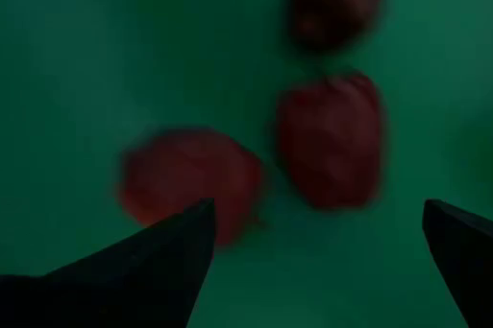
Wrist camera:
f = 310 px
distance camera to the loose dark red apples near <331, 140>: 17.0 cm
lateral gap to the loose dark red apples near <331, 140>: Right by 1.0 cm
